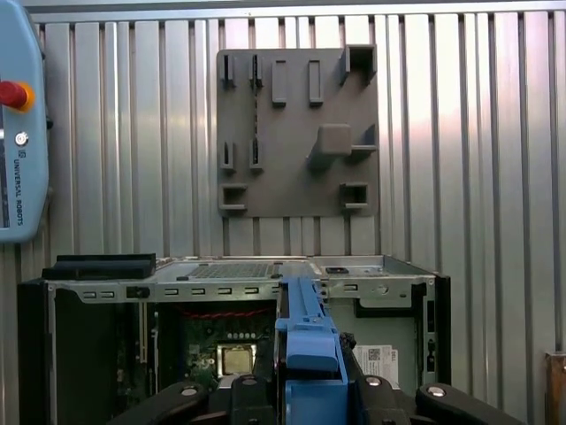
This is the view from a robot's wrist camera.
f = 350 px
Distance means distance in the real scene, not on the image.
I'm wondering how far pixel (407, 300) is from pixel (126, 282). -> About 9.2 inches.
Where along the depth axis is pixel (81, 159), counting from the camera? -> Pixel (81, 159) sits about 18.0 inches away.
pixel (126, 282) vs pixel (315, 204), which is further away -> My answer is pixel (315, 204).
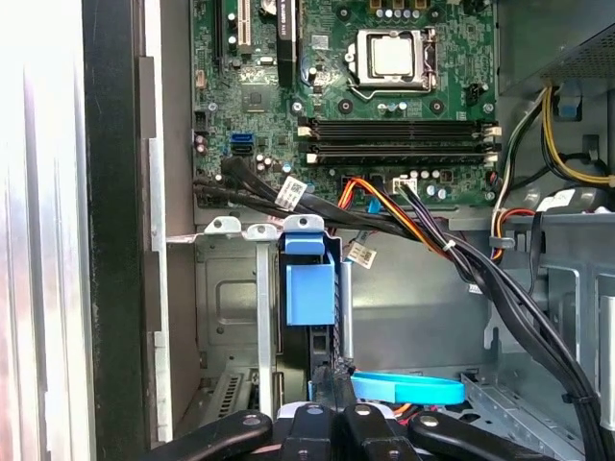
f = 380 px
I'm wondering how far pixel (246, 238) is from pixel (392, 151). -> About 7.0 inches.
Where along the depth axis is pixel (246, 238), counting from the camera? -> Pixel (246, 238) sits about 6.3 inches away.
